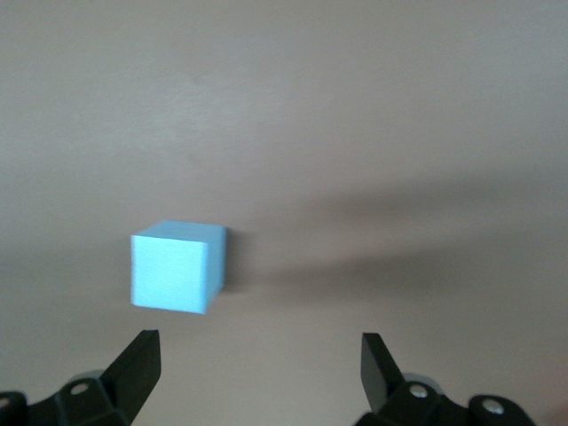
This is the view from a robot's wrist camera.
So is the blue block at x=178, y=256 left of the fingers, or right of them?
left
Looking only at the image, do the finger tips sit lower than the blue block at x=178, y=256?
Yes.
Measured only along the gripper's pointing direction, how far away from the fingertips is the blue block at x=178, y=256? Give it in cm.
Roughly 8.8 cm ahead of the tips.
